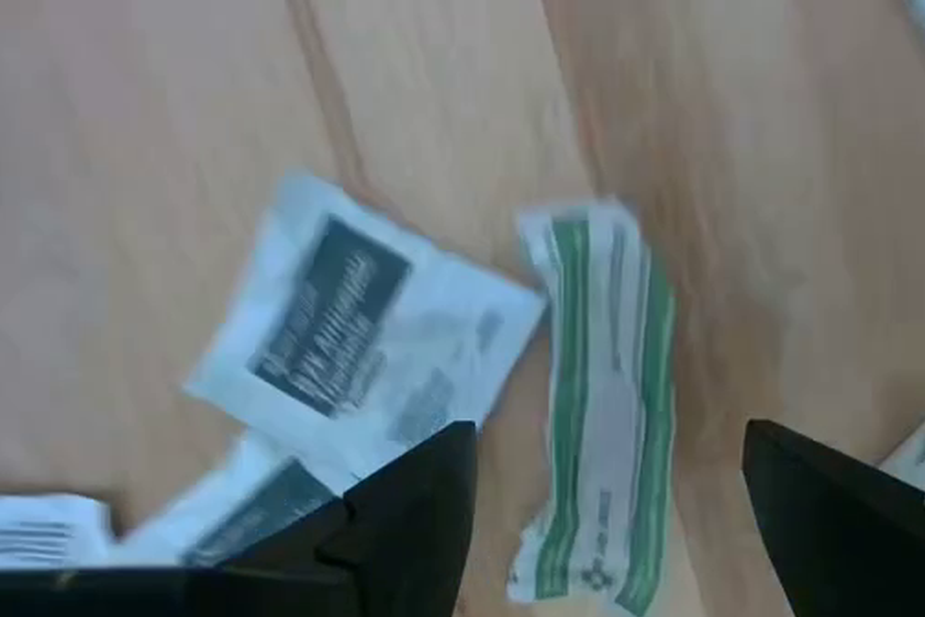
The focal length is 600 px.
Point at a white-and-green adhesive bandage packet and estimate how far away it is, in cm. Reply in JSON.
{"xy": [595, 535], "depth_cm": 12.2}
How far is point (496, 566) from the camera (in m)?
0.122
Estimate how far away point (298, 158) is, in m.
0.111
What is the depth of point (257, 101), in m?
0.110
